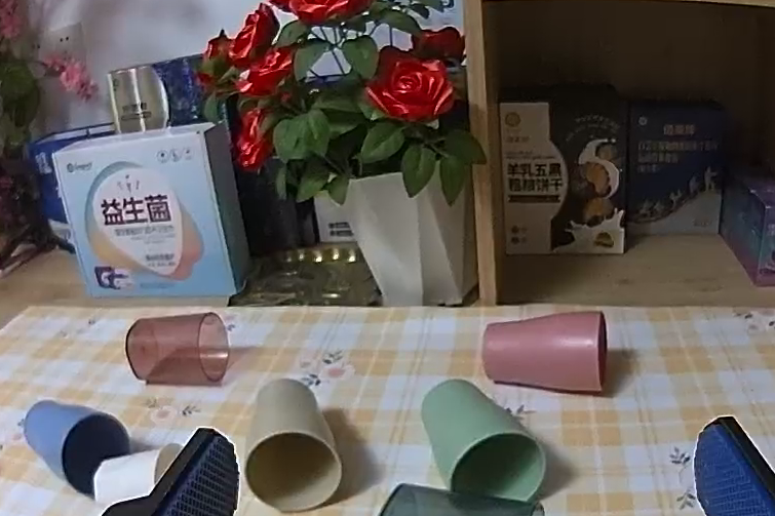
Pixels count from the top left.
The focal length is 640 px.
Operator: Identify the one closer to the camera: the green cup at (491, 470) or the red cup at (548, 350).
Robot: The green cup.
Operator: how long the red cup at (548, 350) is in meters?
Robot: 0.109 m.
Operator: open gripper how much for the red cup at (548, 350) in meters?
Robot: 0.063 m.
